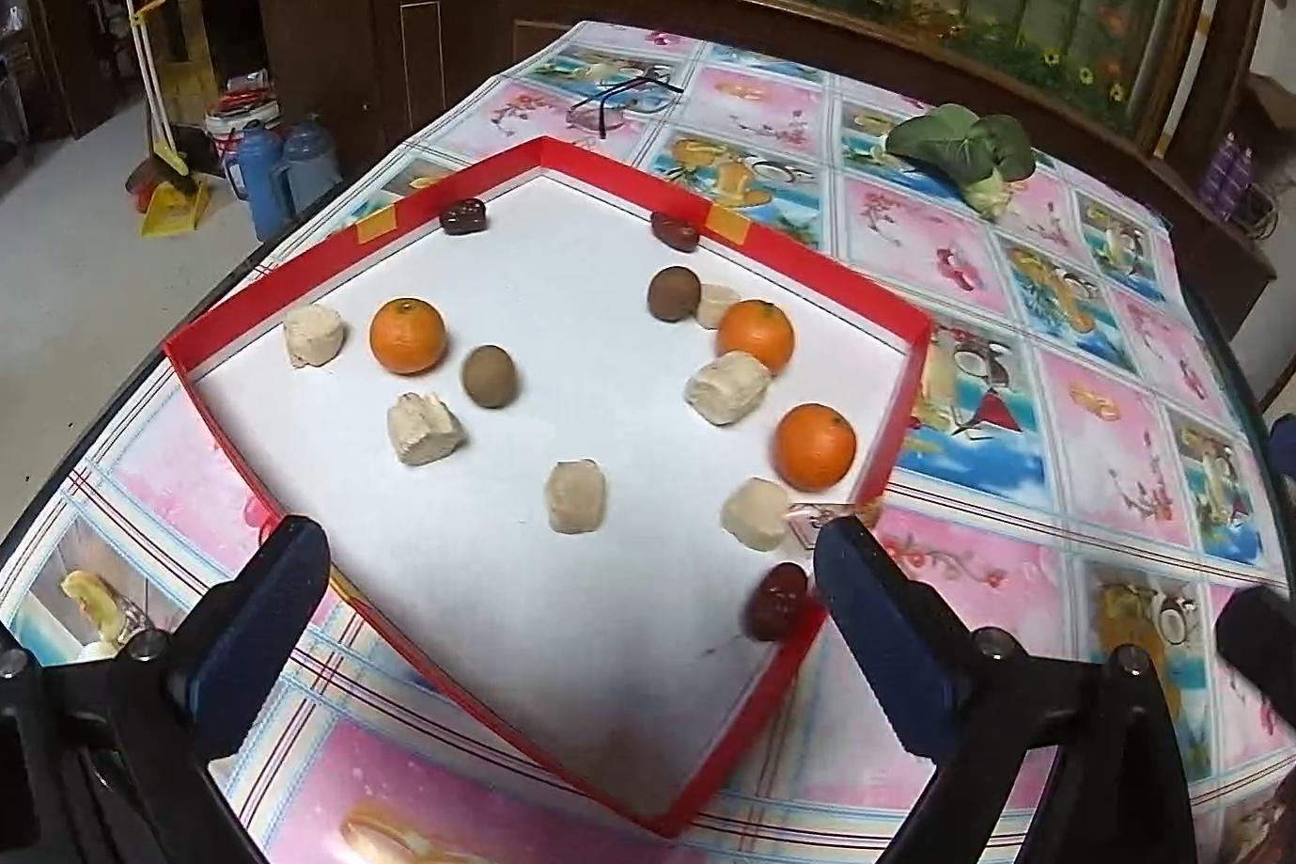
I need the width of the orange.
3 cm

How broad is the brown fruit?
2 cm

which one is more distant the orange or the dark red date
The orange

